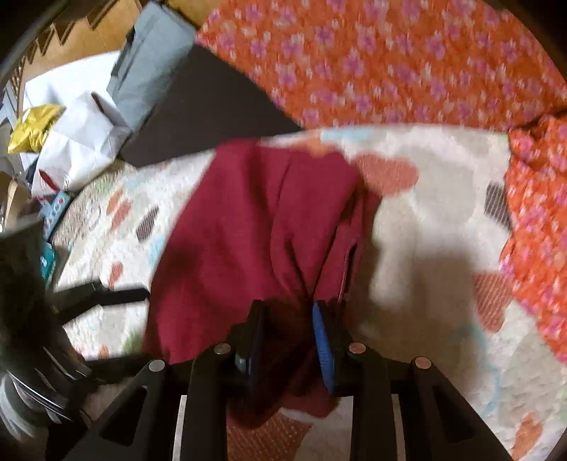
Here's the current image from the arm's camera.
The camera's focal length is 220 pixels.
> Does the camera see point x=374, y=217 from a shorter distance than point x=455, y=318? Answer in JSON.
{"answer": false}
> What is the direct line distance between point x=434, y=321 and point x=239, y=282 in centimeters? No need to be exact. Answer in JSON.
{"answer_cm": 17}
> How far are point x=219, y=99 and point x=414, y=205 from each other in centimeters? No need to be exact. Answer in JSON.
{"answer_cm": 39}
> Estimate the camera's range to point x=414, y=205. Report lengths in centimeters. No need to be exact. Answer in JSON.
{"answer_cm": 20}
> How much farther into the scene does point x=219, y=99 lie than point x=239, y=282 in centimeters? No need to be exact. Answer in JSON.
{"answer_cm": 17}
> Could you tell me how far apart point x=216, y=257 and point x=455, y=318 really are in centimeters? No need to be exact. Answer in JSON.
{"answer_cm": 22}
